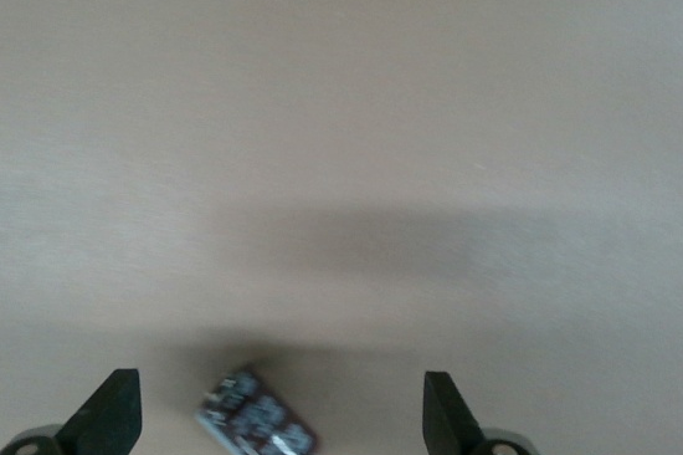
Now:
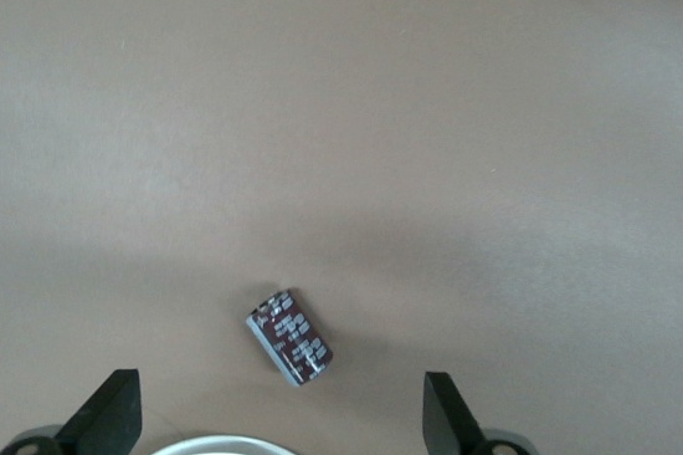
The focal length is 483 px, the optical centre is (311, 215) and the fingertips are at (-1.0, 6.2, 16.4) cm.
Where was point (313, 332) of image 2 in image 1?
[291, 417]
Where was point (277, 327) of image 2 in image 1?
[241, 423]
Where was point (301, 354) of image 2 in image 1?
[278, 452]
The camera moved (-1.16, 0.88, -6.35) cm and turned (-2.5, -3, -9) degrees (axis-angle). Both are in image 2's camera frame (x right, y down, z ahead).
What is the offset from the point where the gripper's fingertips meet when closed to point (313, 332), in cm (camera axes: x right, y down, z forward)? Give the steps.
Match in image 1: (291, 417)
Lens distortion: small
Without the rotation = (291, 417) rotated by (2.5, 3, 9) degrees = (287, 389)
Parallax in y = 389 - 332 = 57 px
Pixels from centre = 389 - 215 = 174 px
Depth = (focal length * move down - pixels from centre * move ahead) / parallax = (483 * 0.88 - 174 * (-6.35)) / 57 = (425.04 - (-1104.9)) / 57 = 1529.94 / 57 = 26.8 cm
Right of the camera = (x - centre x) * depth / focal length = (313 - 311) * 26.8 / 483 = 0.1 cm
Down from the camera = (y - centre y) * depth / focal length = (332 - 215) * 26.8 / 483 = 6.5 cm
From the fingertips = (right, down, depth) - fingertips = (0.1, 6.5, 26.8) - (-1.0, 6.2, 16.4) = (1.1, 0.3, 10.4) cm
Between the fingers? no
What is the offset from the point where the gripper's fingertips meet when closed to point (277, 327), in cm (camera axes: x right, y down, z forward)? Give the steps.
Match in image 1: (241, 423)
Lens distortion: small
Without the rotation = (241, 423) rotated by (2.5, 3, 9) degrees = (238, 386)
Parallax in y = 386 - 327 = 59 px
Pixels from centre = 386 - 215 = 171 px
Depth = (focal length * move down - pixels from centre * move ahead) / parallax = (483 * 0.88 - 171 * (-6.35)) / 59 = (425.04 - (-1085.85)) / 59 = 1510.89 / 59 = 25.6 cm
Right of the camera = (x - centre x) * depth / focal length = (277 - 311) * 25.6 / 483 = -1.8 cm
Down from the camera = (y - centre y) * depth / focal length = (327 - 215) * 25.6 / 483 = 5.9 cm
From the fingertips = (right, down, depth) - fingertips = (-1.8, 5.9, 25.6) - (-1.0, 6.2, 16.4) = (-0.8, -0.3, 9.2) cm
Between the fingers? no
